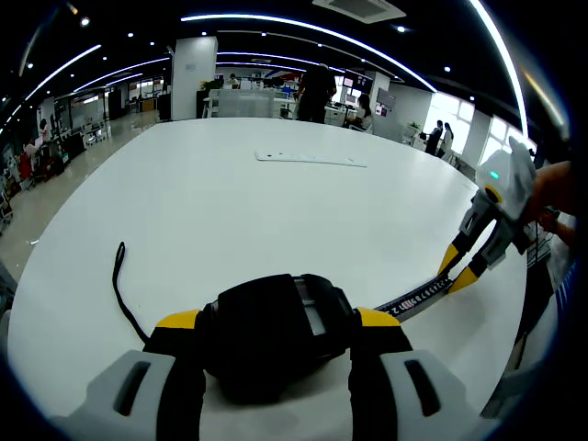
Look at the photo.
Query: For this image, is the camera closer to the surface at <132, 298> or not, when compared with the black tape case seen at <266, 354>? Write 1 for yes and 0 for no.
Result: 0
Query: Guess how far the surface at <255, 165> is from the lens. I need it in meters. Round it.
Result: 0.37 m
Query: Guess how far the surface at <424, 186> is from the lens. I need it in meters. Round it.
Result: 0.49 m
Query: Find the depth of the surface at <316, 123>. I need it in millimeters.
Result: 949 mm
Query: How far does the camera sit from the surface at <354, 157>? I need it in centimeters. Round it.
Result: 53 cm
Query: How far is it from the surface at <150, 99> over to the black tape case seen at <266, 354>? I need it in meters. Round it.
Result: 6.46 m
